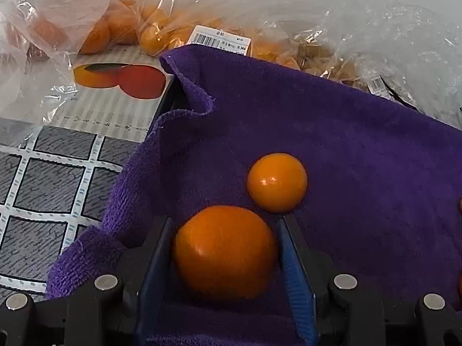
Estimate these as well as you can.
which nearer the purple towel vs the large orange at <225, 250>: the large orange
estimated 3D distance, the purple towel at <389, 173> to the smaller orange at <278, 176>: 5 inches
